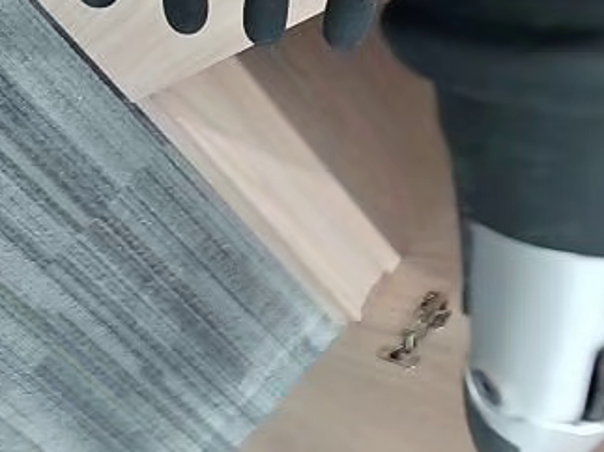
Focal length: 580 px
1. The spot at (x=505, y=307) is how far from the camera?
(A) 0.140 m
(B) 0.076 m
B
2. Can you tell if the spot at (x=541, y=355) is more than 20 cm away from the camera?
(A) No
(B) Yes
A
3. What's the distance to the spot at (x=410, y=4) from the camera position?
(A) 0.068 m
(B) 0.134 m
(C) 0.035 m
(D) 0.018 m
A
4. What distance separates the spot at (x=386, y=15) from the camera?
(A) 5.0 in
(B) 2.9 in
B
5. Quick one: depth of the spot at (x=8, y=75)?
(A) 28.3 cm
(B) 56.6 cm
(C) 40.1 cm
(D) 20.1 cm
B
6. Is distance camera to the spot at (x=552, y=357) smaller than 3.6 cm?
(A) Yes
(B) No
B
